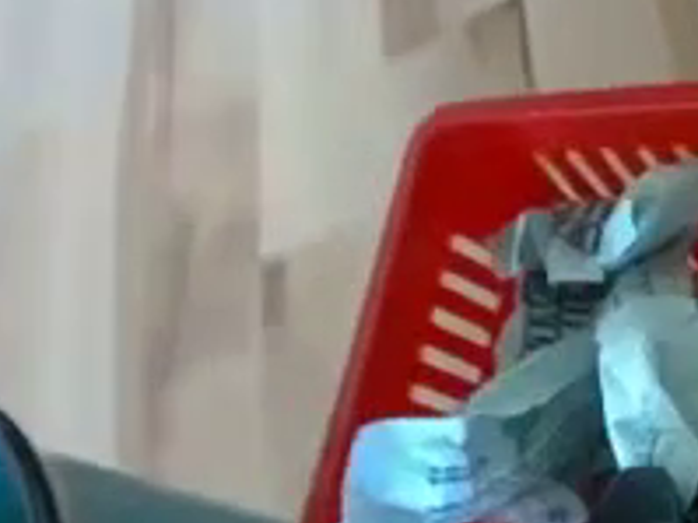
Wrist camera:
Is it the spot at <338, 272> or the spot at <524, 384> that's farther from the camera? the spot at <338, 272>
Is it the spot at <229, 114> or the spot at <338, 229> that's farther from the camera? the spot at <229, 114>
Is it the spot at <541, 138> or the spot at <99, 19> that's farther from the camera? the spot at <99, 19>
